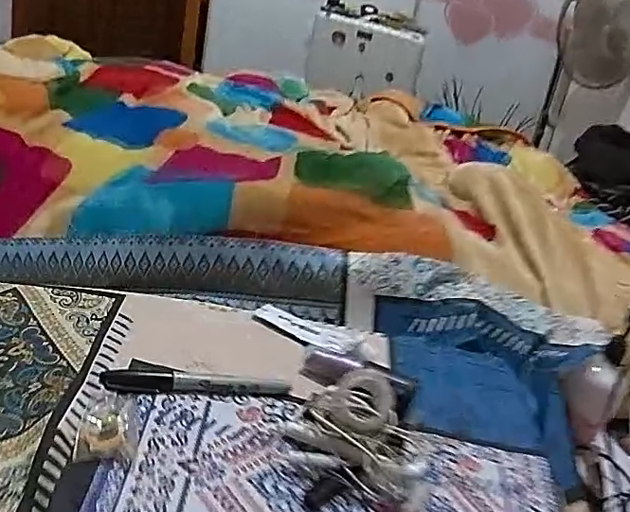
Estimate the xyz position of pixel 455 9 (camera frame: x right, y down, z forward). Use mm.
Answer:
(588, -944, 2069)

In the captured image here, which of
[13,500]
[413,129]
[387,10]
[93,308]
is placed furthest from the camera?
[387,10]

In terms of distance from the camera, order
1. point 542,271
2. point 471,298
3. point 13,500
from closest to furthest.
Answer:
1. point 13,500
2. point 471,298
3. point 542,271

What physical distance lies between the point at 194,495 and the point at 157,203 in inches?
12.87

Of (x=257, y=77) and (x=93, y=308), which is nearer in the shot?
(x=93, y=308)

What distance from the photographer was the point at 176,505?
0.287m

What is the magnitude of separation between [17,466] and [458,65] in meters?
2.219

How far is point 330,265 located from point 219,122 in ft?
1.234

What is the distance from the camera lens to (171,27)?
8.297 feet

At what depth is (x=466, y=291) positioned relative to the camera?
56.1cm

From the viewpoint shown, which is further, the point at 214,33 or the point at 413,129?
the point at 214,33

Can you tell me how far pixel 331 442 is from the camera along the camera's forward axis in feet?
1.112

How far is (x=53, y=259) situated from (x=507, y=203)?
572 mm

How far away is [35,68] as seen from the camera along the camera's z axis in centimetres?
82.1

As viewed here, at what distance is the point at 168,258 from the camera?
53.0cm

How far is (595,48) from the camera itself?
5.421ft

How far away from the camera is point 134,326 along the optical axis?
406 mm

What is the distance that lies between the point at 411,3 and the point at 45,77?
63.92 inches

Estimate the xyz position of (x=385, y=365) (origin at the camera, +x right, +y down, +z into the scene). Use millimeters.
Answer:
(56, 82, 443)

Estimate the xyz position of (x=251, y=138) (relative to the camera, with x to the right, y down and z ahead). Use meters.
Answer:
(-0.082, -0.163, 0.797)

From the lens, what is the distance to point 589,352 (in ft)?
1.713

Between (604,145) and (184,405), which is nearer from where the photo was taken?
(184,405)

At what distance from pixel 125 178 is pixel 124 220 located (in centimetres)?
8.4
